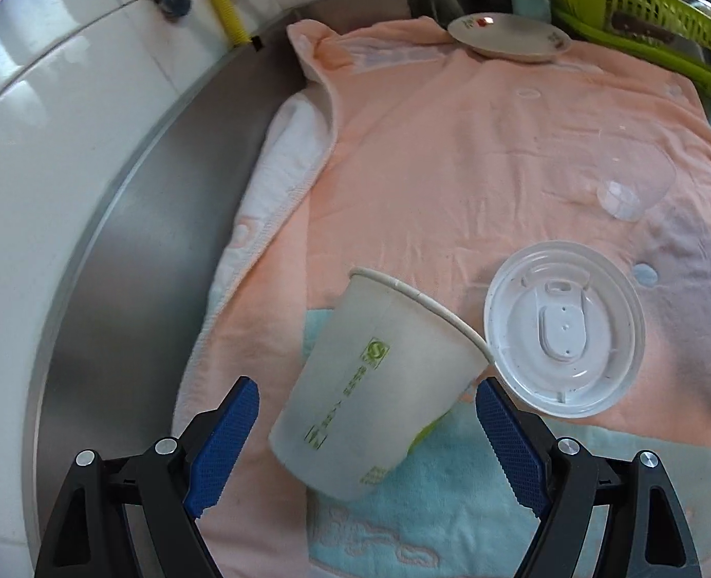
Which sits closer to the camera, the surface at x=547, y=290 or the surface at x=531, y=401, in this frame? The surface at x=531, y=401
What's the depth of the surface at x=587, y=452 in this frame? 5.9 centimeters
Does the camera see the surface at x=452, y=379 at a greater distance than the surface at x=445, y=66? Nope
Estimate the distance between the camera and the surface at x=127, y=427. 12.2 centimeters
